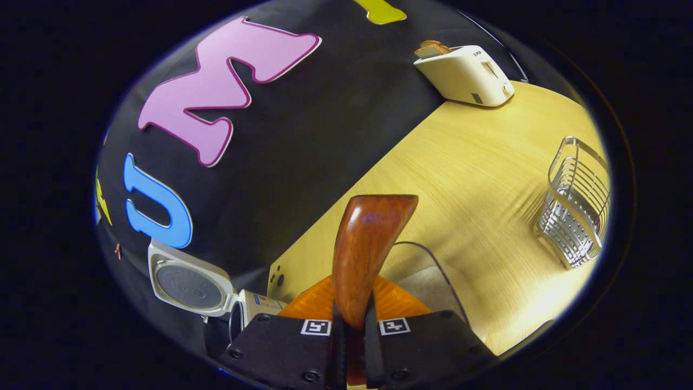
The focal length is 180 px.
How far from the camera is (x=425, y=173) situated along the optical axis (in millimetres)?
308

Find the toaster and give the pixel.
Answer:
[465,73]

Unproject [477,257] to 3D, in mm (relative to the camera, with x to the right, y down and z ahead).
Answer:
(162, 81, 159)

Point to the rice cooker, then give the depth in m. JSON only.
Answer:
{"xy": [254, 306], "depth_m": 0.227}

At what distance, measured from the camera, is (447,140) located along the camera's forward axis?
300 mm

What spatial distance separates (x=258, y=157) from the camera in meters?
0.32

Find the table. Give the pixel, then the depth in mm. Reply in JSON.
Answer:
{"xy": [476, 178], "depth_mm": 212}

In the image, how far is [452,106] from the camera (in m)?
0.32

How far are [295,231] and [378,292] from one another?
1.576ft

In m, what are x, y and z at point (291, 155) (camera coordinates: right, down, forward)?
(-0.124, -0.109, 0.353)

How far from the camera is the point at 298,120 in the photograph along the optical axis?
30.2 cm

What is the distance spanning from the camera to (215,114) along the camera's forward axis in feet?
0.68

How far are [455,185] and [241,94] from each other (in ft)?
1.35

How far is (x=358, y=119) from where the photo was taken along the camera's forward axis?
0.35 m

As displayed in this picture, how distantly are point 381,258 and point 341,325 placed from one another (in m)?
0.05

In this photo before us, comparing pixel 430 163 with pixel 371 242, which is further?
pixel 430 163

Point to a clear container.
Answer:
(427,281)

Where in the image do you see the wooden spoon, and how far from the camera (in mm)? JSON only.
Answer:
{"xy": [368, 249], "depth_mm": 72}

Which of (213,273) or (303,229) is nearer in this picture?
(213,273)

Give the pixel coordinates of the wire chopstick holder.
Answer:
(576, 203)

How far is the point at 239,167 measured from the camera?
315 millimetres

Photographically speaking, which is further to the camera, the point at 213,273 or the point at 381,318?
the point at 213,273

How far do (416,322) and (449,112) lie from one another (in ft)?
1.55
